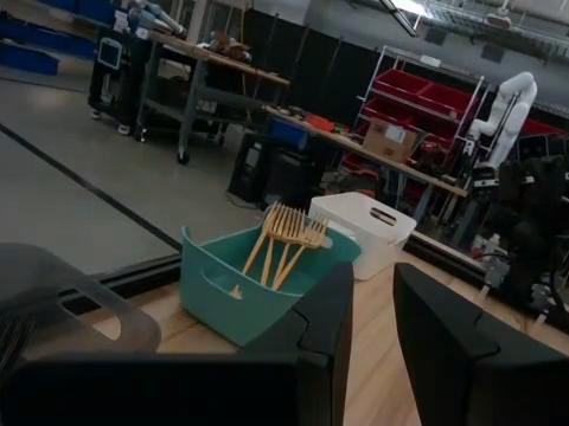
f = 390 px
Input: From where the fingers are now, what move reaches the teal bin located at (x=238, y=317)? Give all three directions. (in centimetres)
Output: 9.7 cm left, 13.2 cm down and 17.3 cm forward
